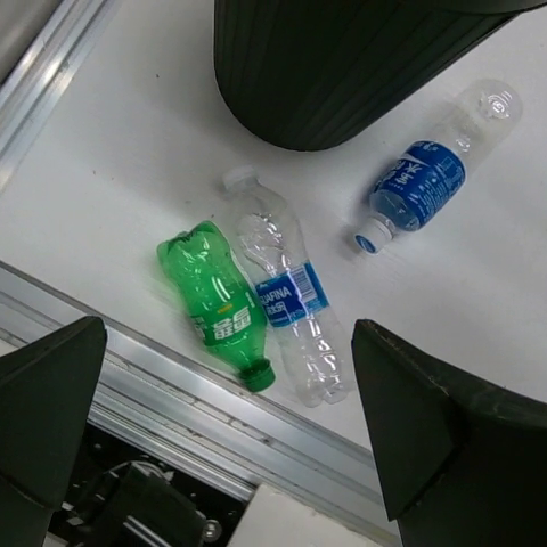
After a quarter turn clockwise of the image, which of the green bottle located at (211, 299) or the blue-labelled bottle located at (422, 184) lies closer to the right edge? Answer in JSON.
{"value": "the blue-labelled bottle"}
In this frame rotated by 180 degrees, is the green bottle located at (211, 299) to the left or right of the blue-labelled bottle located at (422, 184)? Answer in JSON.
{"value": "right"}
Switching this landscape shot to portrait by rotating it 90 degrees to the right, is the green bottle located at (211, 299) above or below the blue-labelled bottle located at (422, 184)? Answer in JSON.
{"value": "above"}
